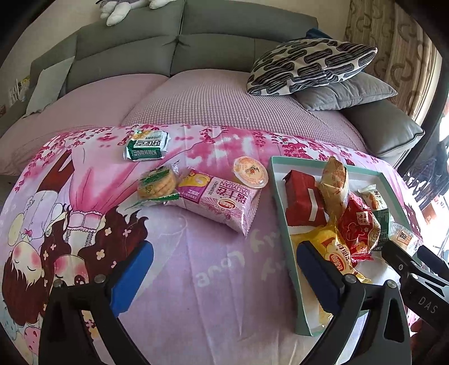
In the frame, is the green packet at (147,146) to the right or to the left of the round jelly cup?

left

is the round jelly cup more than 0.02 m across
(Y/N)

Y

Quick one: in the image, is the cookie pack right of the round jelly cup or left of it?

left

